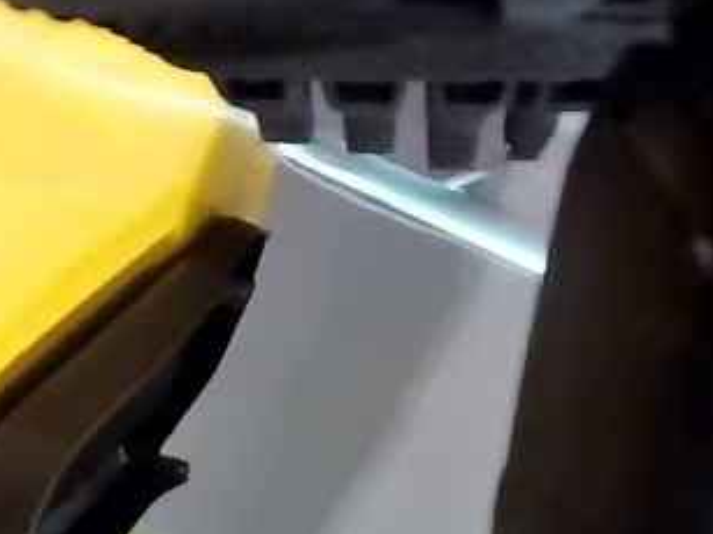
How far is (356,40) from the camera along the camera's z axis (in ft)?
0.205

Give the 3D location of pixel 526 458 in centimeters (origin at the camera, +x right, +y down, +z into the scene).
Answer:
(1.6, 1.8, 6.7)

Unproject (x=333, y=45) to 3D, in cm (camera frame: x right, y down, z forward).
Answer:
(-0.2, -2.1, 6.5)

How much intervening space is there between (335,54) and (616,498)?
4.7cm

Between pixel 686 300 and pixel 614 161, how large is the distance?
0.043 ft

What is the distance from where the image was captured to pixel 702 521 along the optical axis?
0.049 metres

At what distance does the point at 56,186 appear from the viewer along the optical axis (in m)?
0.243

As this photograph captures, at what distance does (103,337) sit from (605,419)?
294 mm

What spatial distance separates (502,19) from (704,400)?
0.107 feet

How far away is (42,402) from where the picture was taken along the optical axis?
28.4 cm

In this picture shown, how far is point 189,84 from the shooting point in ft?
1.024

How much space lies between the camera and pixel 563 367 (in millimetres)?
61

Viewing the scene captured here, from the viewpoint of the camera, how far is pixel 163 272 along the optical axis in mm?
415

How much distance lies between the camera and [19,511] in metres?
0.268

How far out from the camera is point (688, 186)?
0.048 meters

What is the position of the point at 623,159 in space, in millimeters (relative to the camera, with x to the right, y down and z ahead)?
(21, -9, 54)
